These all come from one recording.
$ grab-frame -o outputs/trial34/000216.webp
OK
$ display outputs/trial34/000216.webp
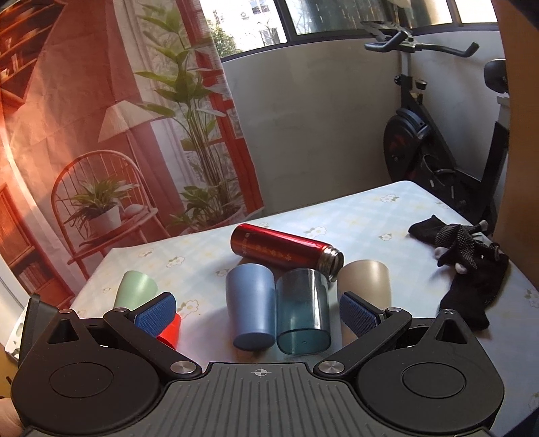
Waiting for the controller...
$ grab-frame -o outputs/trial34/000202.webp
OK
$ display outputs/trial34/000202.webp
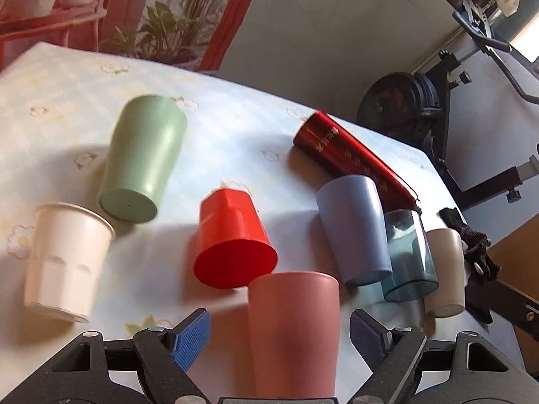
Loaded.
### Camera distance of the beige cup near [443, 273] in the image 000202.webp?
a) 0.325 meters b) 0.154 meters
a

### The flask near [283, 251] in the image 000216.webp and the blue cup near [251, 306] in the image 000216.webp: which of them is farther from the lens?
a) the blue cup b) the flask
b

